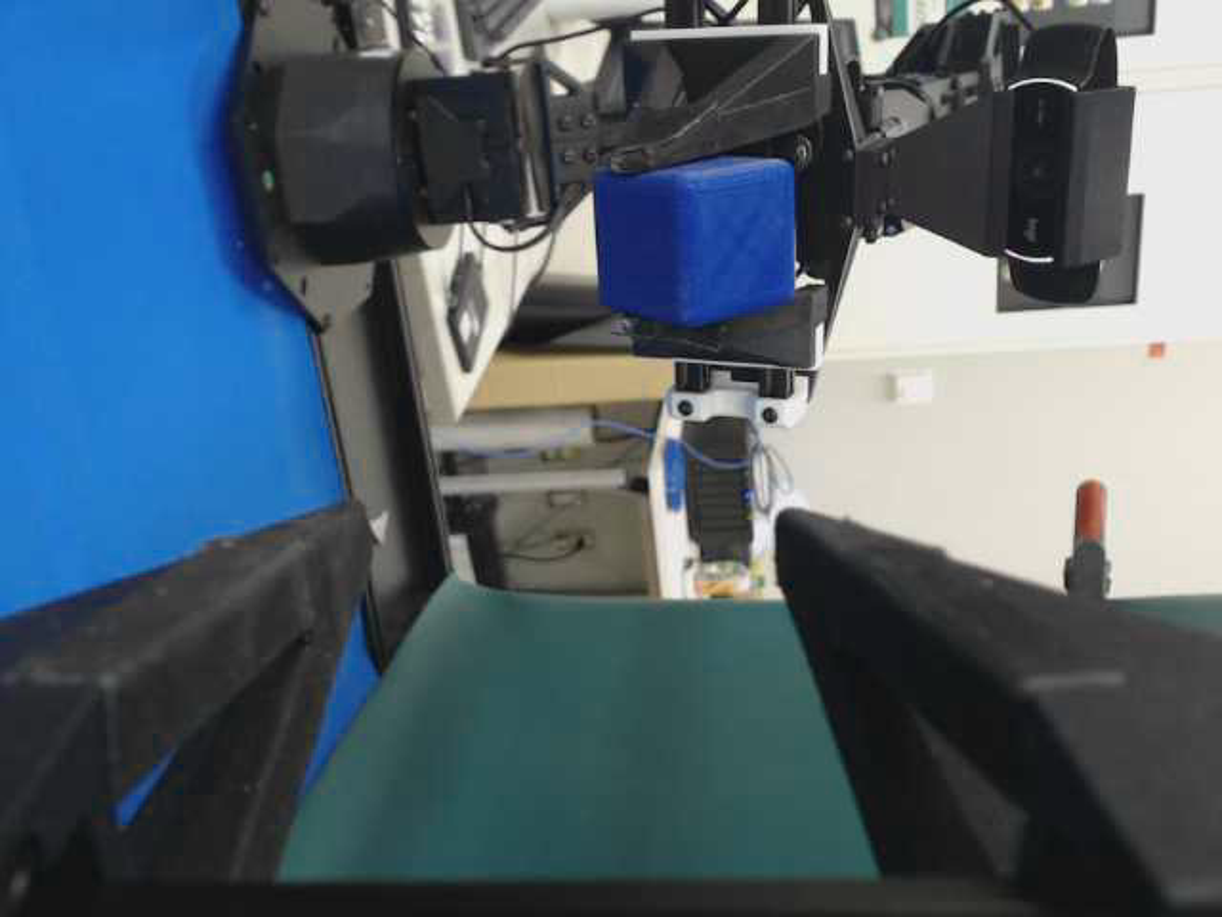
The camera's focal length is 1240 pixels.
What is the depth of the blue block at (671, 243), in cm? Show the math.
Physical size: about 5.4 cm
Opposite edges: (599, 247), (795, 237)
Size in pixels = sqrt((795 - 599)^2 + (247 - 237)^2) = 196 px
Distance = focal length * physical size / size in pixels = 1240 * 5.4 / 196 = 34.2 cm
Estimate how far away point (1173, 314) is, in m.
2.872
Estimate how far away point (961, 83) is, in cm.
67.7
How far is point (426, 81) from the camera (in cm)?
74.3
